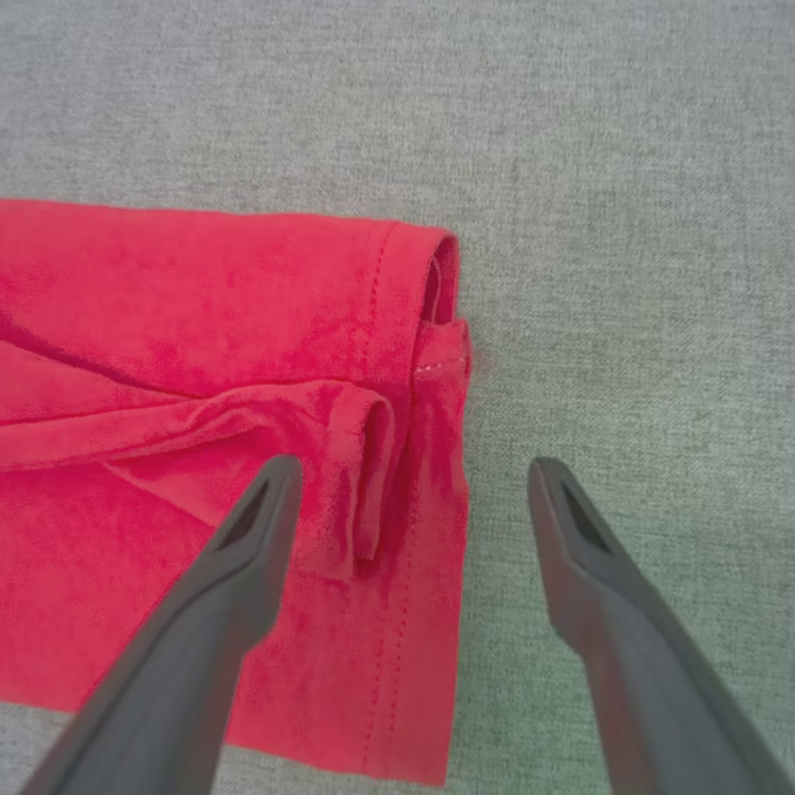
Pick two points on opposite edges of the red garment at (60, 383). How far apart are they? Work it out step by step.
Physical size: about 12.9 cm
Edges: (43, 705), (70, 205)
Apparent size = sqrt((70 - 43)^2 + (705 - 205)^2) = 501 px
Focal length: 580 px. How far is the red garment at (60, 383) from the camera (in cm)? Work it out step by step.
Depth = focal length * physical size / apparent size = 580 * 12.9 / 501 = 14.9 cm
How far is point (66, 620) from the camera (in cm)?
14.2
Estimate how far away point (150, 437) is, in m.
0.137
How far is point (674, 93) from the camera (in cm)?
16.0
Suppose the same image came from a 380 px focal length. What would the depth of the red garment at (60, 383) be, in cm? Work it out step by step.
Depth = focal length * physical size / apparent size = 380 * 12.9 / 501 = 9.8 cm
